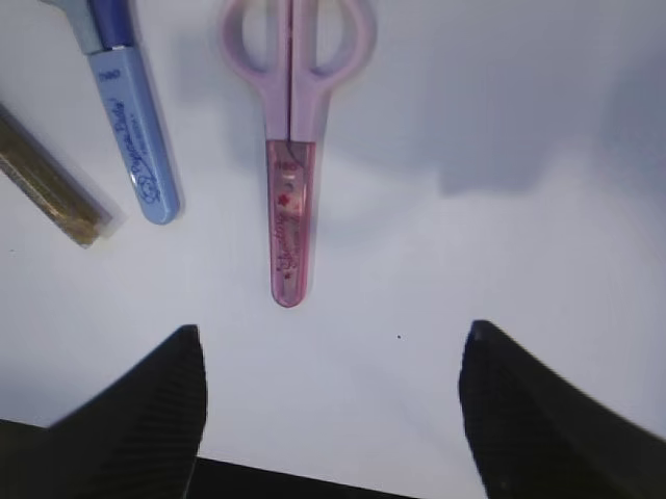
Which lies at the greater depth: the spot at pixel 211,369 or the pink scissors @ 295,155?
The spot at pixel 211,369
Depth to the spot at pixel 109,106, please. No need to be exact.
About 194 millimetres
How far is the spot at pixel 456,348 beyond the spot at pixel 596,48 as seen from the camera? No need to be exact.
About 42 millimetres
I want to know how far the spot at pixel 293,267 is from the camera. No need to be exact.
About 202 millimetres
